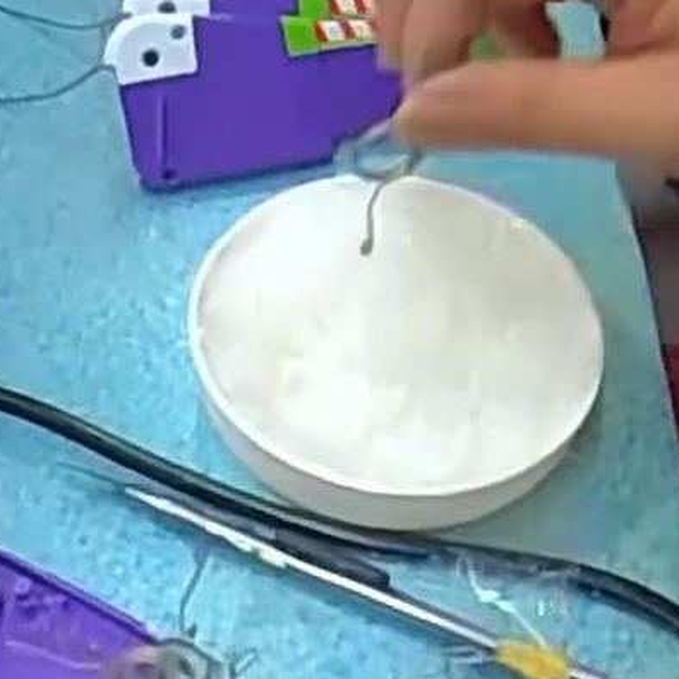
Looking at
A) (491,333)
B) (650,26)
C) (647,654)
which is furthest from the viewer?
(491,333)

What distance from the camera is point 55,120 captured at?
0.422 m

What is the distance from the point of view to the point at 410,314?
0.361 metres

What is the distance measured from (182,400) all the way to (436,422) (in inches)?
2.73

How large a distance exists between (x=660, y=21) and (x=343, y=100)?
0.146m

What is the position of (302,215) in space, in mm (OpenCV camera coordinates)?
(-10, -35, 369)

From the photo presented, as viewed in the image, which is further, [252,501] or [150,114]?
[150,114]

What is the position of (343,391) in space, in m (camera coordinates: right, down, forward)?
(0.001, 0.014, 0.353)

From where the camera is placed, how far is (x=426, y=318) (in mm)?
360

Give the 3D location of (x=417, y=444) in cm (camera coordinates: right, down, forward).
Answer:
(2.1, 2.8, 34.9)

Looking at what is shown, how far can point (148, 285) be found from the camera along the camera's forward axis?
1.257 ft

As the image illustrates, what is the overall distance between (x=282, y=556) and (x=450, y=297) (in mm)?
88

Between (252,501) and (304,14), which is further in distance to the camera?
(304,14)

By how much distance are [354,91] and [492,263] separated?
8.0cm

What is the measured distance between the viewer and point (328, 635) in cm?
32.0

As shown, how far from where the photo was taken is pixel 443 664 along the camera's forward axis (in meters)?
0.317

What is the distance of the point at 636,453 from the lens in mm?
359

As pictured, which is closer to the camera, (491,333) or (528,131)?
(528,131)

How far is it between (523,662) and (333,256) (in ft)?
0.396

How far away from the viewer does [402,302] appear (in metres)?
0.361

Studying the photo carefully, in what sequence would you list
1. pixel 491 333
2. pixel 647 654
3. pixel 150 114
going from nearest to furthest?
1. pixel 647 654
2. pixel 491 333
3. pixel 150 114

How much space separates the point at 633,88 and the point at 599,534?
12.0 cm

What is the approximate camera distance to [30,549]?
33.2 cm
